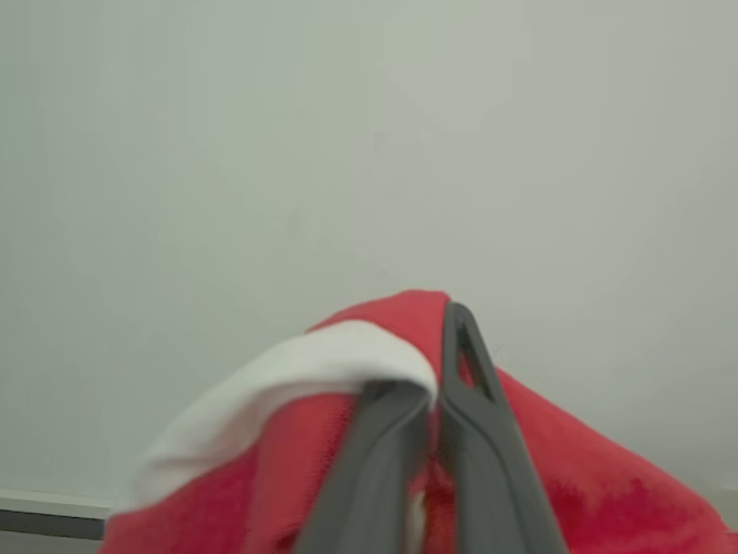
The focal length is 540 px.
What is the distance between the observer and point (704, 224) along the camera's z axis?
0.561 metres

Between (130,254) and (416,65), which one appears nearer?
(416,65)

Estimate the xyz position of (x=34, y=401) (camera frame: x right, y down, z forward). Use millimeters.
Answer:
(-415, 156, 706)

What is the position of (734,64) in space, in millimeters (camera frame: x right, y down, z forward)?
(383, -226, 508)

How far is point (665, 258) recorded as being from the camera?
22.73 inches

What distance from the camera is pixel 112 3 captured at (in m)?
0.556

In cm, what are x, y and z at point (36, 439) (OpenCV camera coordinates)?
(-42.5, 20.9, 72.4)

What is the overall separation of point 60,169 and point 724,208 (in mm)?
736

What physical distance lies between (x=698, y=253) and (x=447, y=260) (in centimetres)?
29.6

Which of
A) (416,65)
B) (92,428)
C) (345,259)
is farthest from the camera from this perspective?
(92,428)

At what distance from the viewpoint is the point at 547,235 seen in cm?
58.4

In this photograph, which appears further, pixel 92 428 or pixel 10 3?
pixel 92 428

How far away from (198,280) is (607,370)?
1.649 ft

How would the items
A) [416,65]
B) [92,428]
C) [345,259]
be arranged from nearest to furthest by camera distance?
[416,65], [345,259], [92,428]

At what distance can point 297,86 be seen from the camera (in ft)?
1.846

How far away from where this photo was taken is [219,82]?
569 mm

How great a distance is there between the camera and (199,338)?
660 mm

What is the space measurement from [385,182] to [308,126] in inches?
3.89

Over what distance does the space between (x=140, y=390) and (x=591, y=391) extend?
562 millimetres

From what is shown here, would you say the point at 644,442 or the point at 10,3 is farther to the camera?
the point at 644,442

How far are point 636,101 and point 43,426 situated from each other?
2.662 feet

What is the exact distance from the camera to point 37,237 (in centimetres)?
63.8

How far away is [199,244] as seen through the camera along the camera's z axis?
624 mm
